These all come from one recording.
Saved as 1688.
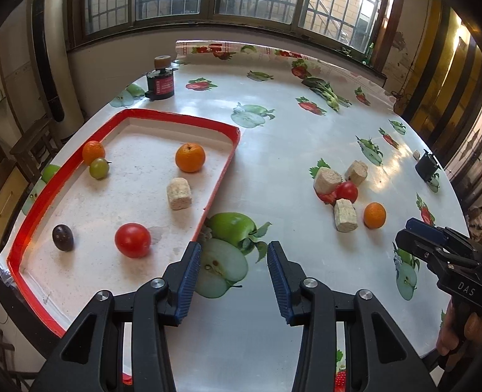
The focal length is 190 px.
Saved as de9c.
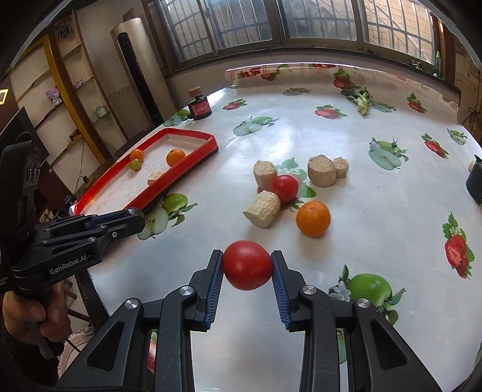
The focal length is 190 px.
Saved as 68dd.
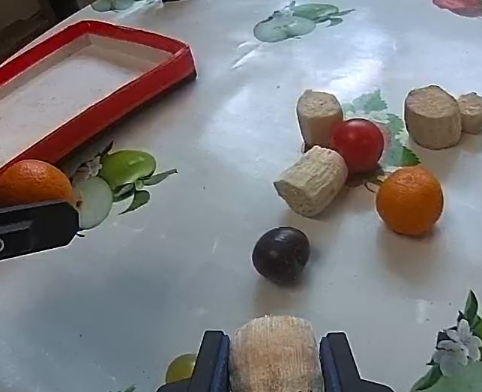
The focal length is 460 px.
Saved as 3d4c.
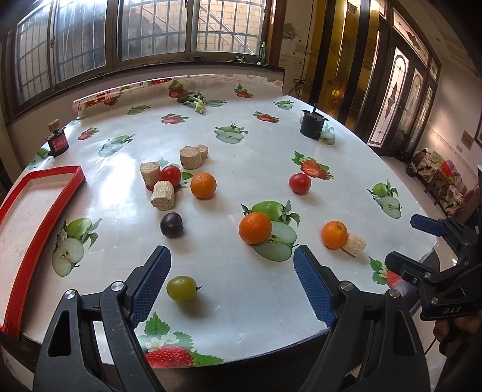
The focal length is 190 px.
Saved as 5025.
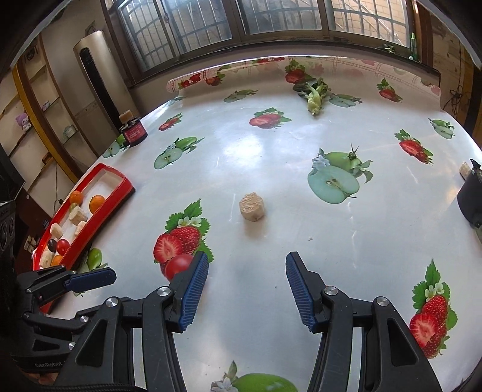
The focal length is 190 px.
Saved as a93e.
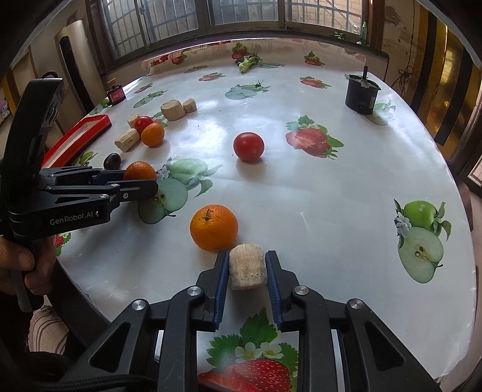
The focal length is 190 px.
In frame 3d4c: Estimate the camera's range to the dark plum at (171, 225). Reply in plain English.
0.191 m, roughly.
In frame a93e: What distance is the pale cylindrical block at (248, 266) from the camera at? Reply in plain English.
I'd say 0.108 m.
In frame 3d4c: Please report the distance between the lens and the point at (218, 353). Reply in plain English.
The point at (218, 353) sits about 0.117 m away.
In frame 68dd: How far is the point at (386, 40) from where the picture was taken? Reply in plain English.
It's 0.371 m away.
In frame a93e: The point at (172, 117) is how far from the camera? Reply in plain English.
The depth is 0.265 m.
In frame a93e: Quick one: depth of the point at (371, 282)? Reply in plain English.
The camera is 0.112 m from the point at (371, 282).
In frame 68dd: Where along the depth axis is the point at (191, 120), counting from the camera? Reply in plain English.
About 0.342 m from the camera.
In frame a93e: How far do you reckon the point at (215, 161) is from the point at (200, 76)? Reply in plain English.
Just about 0.419 m.
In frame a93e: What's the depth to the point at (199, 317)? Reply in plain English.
Close to 0.064 m.
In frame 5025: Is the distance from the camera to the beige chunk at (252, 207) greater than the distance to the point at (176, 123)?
No.
